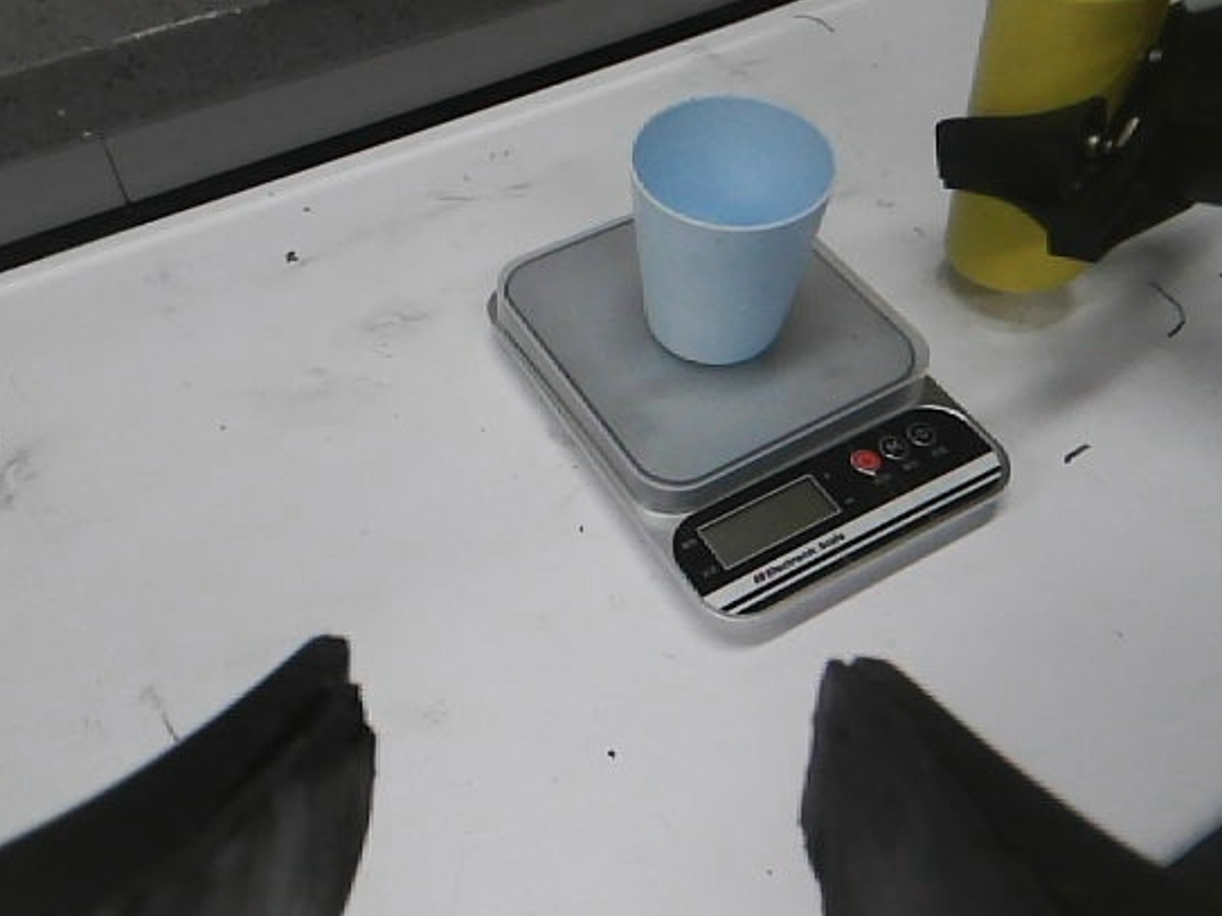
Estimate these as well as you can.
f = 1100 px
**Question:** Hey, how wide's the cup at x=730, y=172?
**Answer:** 6.6 centimetres

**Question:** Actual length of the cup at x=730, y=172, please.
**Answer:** 10.0 centimetres

